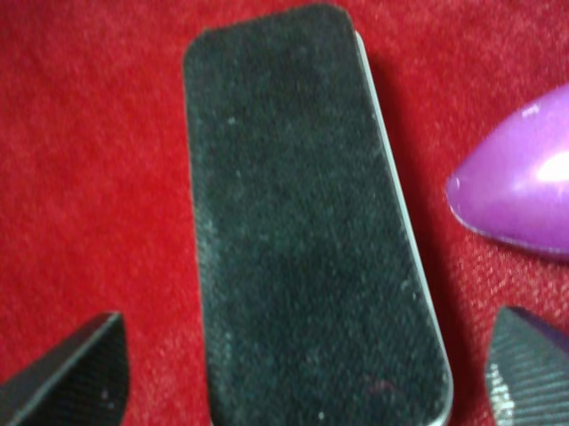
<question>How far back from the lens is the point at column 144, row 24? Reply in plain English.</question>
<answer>The camera sees the point at column 144, row 24 at a depth of 27 centimetres.</answer>
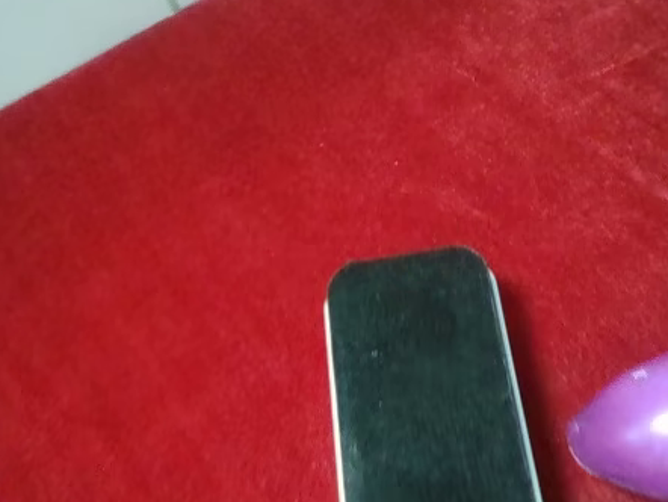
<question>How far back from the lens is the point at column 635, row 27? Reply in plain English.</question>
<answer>The camera sees the point at column 635, row 27 at a depth of 45 centimetres.</answer>
